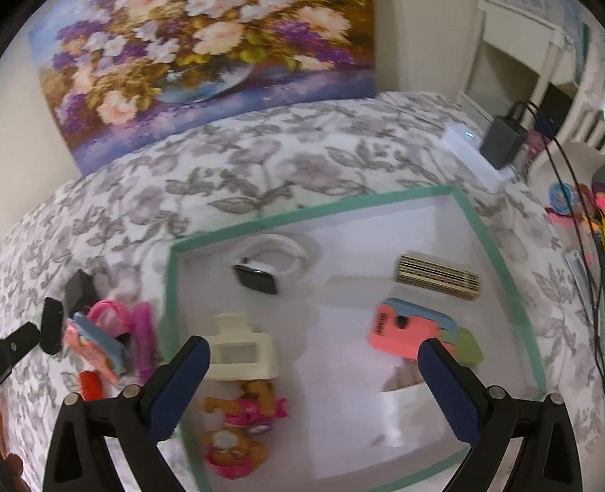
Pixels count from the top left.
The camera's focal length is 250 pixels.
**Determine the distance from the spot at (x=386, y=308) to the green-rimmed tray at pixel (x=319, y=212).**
Straight line: 10.1 cm.

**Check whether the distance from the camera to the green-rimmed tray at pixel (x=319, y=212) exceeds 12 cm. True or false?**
true

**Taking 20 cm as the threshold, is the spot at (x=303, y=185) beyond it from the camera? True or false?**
true

